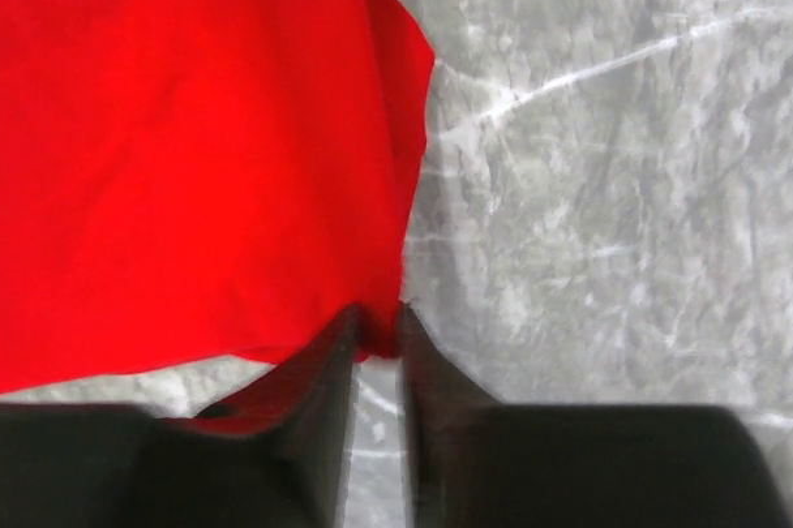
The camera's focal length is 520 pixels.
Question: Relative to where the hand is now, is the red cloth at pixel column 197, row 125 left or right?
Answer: left

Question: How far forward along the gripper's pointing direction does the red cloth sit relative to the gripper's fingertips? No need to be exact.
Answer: 53 mm

